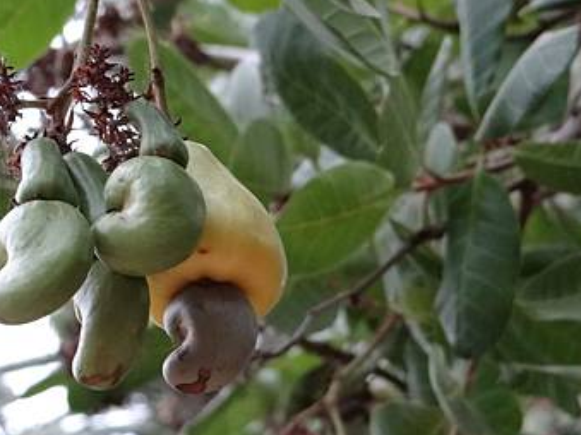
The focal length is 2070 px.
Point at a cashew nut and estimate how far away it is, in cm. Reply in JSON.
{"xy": [208, 336], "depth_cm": 60.5}
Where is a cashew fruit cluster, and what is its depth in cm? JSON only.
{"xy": [141, 257], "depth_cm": 57.3}
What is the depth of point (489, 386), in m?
1.005
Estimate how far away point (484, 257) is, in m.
0.887
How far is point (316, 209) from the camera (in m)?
0.882
